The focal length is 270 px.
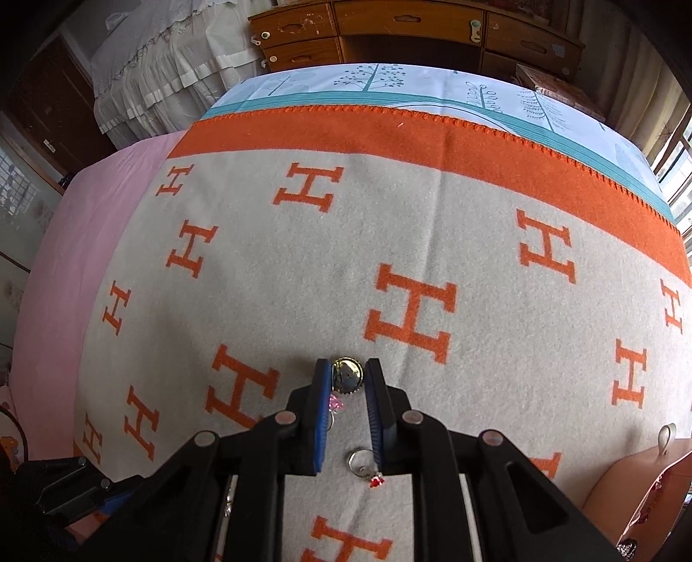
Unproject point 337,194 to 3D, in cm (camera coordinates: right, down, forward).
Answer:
(-0.6, -7.1, 17.2)

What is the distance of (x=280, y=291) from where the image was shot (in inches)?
6.09

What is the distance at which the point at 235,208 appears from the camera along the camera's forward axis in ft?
0.609

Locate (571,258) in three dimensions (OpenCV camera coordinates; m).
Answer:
(0.150, -0.027, 0.128)

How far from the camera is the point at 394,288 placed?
14.3cm

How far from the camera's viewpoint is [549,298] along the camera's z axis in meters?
0.124

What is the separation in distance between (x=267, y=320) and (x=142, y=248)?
17.2 cm

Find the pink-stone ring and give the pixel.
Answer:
(335, 404)

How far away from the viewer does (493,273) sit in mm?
136

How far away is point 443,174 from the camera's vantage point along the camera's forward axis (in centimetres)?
16.4

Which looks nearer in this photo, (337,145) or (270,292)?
(270,292)

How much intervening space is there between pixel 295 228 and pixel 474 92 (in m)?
0.256

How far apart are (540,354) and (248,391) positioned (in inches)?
6.57

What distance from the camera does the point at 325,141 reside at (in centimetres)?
19.4

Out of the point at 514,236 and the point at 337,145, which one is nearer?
the point at 514,236

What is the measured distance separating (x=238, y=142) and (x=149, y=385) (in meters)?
0.238

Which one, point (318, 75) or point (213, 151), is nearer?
point (213, 151)

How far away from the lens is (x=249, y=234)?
174 millimetres
